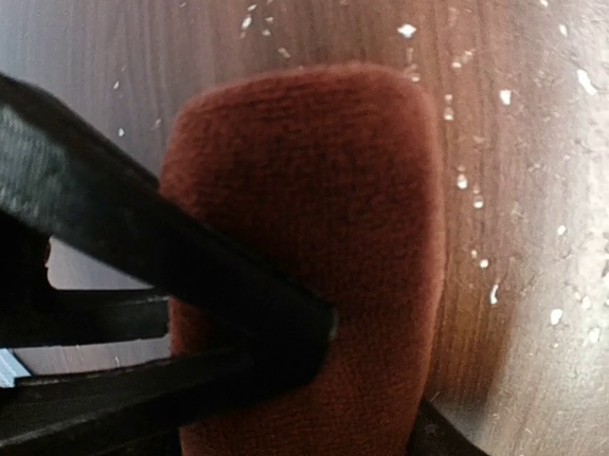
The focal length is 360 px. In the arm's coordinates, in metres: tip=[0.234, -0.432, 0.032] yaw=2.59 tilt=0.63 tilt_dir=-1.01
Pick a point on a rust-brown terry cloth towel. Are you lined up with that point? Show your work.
Rust-brown terry cloth towel: pixel (310, 165)
Where the gripper would land if it went straight down: (314, 367)
Gap right in the image ≈ 0.018 m
Gap up in the image ≈ 0.065 m
Image right, in the arm's axes = (cos(yaw), sin(yaw)) = (cos(2.59), sin(2.59)) = (-0.852, 0.524)
Image up, in the arm's axes = (-sin(yaw), cos(yaw)) = (-0.524, -0.852)
Move = gap right · image right + gap up · image up = 0.018 · (-0.852, 0.524) + 0.065 · (-0.524, -0.852) = (-0.049, -0.046) m
Goal = tip + move = (0.234, -0.432) + (-0.049, -0.046) = (0.185, -0.478) m
Distance to move = √((-0.049)² + (-0.046)²) = 0.067 m
Lined up (within 0.02 m)? 0.067 ≥ 0.02, so no
